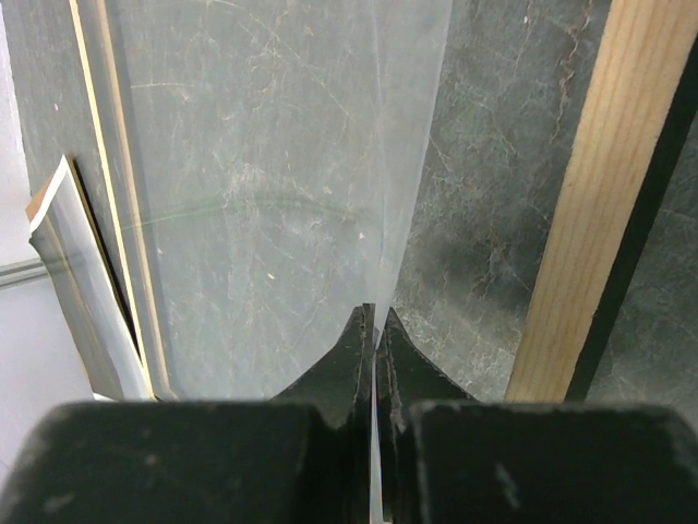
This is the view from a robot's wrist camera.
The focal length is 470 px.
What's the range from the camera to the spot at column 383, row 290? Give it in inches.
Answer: The depth is 7.1 in.
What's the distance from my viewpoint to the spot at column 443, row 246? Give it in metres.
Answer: About 0.151 m from the camera.
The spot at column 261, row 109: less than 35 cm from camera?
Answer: Yes
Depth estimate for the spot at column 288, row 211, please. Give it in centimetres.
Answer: About 21.3 cm.
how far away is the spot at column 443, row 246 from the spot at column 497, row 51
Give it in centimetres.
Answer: Close to 5.9 cm.
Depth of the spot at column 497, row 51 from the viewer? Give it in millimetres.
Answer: The depth is 118 mm.
